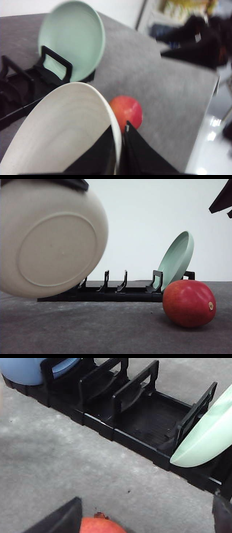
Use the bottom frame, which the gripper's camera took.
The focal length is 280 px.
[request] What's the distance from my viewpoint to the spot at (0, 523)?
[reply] roughly 32.5 cm
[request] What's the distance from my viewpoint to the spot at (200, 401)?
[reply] roughly 33.4 cm
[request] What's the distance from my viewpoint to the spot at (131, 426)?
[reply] roughly 40.8 cm
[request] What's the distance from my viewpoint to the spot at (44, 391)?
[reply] roughly 43.8 cm
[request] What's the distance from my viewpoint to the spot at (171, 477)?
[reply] roughly 35.1 cm
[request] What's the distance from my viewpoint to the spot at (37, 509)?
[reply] roughly 33.3 cm
